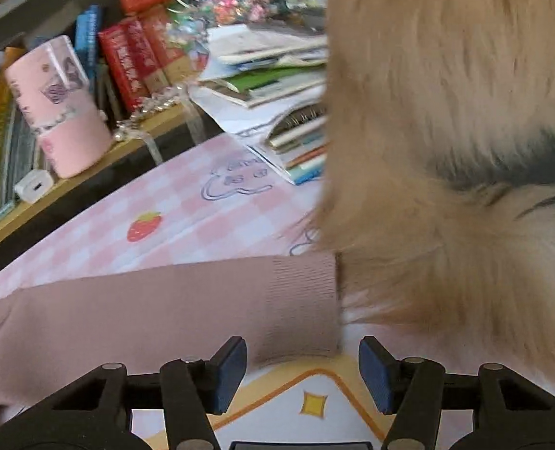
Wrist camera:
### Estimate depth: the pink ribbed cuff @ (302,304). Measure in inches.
approx. 7.6 inches

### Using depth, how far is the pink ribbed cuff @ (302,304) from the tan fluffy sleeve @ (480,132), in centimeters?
approx. 12.8 centimeters

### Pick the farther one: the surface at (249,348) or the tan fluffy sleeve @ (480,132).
the surface at (249,348)

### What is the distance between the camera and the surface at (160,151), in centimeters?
approx. 42.5 centimeters

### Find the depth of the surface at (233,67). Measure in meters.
approx. 0.261 meters

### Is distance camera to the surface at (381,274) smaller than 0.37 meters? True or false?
true

